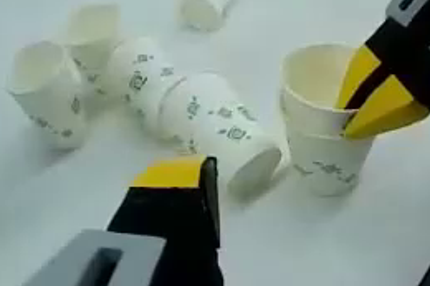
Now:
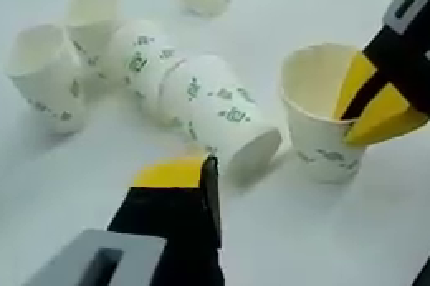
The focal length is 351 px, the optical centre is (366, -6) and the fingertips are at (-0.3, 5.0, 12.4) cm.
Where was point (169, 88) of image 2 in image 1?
[169, 106]
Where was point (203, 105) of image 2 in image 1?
[203, 123]
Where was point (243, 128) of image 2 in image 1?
[244, 145]
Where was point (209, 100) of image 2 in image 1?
[209, 118]
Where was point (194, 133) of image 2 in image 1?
[194, 149]
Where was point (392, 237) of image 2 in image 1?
[392, 246]
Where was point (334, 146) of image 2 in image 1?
[332, 156]
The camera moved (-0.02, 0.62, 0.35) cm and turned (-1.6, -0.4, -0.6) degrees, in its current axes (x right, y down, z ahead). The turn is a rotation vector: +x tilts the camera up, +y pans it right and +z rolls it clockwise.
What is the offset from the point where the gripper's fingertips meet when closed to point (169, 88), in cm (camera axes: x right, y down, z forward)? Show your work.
Same point in image 1: (169, 106)
Lens distortion: too large to triangulate
Depth ≈ 22.4 cm
Right of the camera ≈ -14.7 cm
Down from the camera ≈ 6.9 cm
Offset = (right, down, depth) - fingertips = (-14.7, 6.9, 22.4) - (-0.3, 5.0, 12.4) = (-14.4, 1.9, 10.0) cm
Between the fingers? no
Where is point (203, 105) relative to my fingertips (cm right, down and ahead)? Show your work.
Same point in image 1: (203, 123)
Lens distortion: too large to triangulate
Depth ≈ 21.6 cm
Right of the camera ≈ -11.3 cm
Down from the camera ≈ 7.6 cm
Offset = (right, down, depth) - fingertips = (-11.3, 7.6, 21.6) - (-0.3, 5.0, 12.4) = (-11.0, 2.6, 9.2) cm
Between the fingers? no
